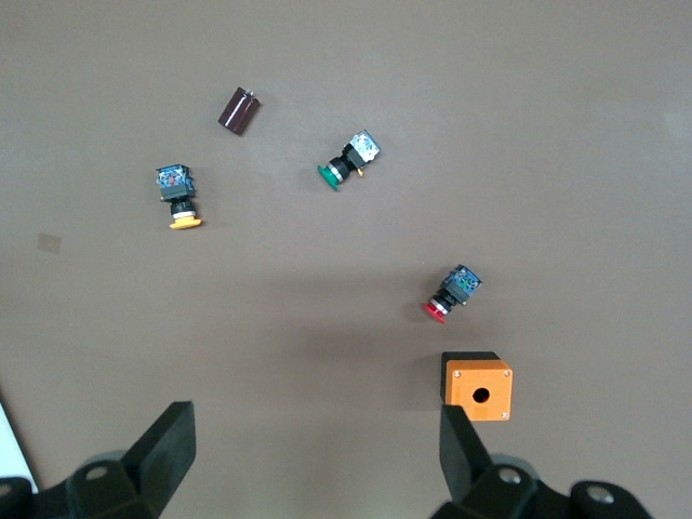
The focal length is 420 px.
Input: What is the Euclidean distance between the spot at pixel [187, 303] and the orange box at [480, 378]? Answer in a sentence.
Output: The real-world distance between the spot at pixel [187, 303] and the orange box at [480, 378] is approximately 40.6 centimeters.
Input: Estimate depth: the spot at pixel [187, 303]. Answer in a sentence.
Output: Relative to the camera, the spot at pixel [187, 303] sits at a depth of 58.0 centimeters.
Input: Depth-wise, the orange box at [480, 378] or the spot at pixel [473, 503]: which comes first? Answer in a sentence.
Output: Depth-wise, of the orange box at [480, 378] and the spot at pixel [473, 503], the nearer is the spot at pixel [473, 503].
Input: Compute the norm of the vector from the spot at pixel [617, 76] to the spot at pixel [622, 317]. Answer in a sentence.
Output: The segment joining the spot at pixel [617, 76] and the spot at pixel [622, 317] has a length of 32.3 centimeters.
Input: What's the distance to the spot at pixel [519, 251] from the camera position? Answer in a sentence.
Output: In this image, the depth of the spot at pixel [519, 251] is roughly 56.8 centimeters.
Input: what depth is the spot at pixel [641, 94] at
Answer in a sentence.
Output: The spot at pixel [641, 94] lies at roughly 53.5 centimeters from the camera.
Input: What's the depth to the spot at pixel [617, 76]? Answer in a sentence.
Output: The spot at pixel [617, 76] is at a depth of 53.1 centimeters.
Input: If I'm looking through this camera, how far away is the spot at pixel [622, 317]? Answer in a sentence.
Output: Relative to the camera, the spot at pixel [622, 317] sits at a depth of 58.2 centimeters.
